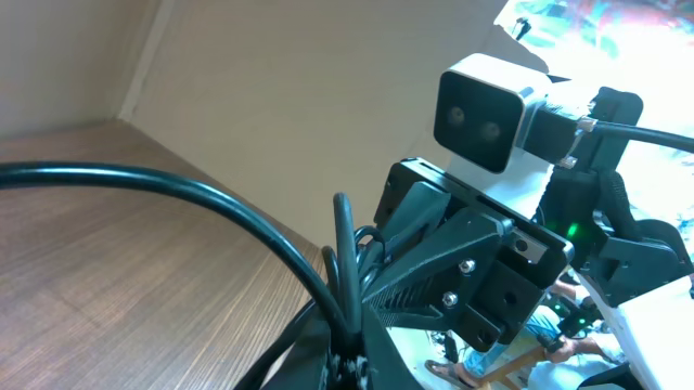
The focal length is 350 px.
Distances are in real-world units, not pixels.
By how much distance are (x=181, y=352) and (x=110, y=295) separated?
0.135m

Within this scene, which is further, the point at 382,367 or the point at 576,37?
the point at 576,37

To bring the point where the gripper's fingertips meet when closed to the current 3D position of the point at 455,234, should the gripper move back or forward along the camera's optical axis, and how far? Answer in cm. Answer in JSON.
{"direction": "forward", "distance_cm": 6.4}

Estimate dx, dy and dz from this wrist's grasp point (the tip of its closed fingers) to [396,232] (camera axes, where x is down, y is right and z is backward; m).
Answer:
(-0.017, 0.024, -0.071)

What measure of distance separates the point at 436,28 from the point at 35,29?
0.719 metres

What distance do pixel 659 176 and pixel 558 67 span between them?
93.1cm

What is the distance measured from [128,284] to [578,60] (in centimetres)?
234.0

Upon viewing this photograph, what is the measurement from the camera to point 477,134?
16.7 cm

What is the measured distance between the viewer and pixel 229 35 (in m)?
0.786

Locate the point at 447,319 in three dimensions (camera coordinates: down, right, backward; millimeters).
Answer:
(64, 51, -181)

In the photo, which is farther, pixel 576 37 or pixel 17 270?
pixel 576 37

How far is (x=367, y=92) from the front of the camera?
789 millimetres

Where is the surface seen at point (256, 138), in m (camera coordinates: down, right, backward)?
(-0.142, -0.223, -0.860)

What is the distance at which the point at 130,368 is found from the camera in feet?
1.473

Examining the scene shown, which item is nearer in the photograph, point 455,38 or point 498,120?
point 498,120

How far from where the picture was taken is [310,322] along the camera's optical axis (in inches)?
3.07

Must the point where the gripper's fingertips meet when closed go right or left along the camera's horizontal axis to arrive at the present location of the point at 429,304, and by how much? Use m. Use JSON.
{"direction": "right", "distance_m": 0.042}

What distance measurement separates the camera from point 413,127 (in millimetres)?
802

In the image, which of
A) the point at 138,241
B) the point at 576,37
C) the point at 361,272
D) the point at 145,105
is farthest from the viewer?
the point at 576,37

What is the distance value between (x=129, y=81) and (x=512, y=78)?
0.940 meters

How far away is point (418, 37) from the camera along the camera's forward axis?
735 millimetres

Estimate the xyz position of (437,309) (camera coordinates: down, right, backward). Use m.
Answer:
(0.058, 0.046, -0.178)

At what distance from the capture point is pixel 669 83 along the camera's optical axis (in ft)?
6.293

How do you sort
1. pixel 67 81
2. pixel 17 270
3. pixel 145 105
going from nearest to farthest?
pixel 17 270
pixel 67 81
pixel 145 105

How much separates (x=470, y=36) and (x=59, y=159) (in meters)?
0.846

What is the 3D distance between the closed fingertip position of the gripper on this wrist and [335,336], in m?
0.019

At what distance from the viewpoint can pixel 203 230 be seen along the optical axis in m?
0.735
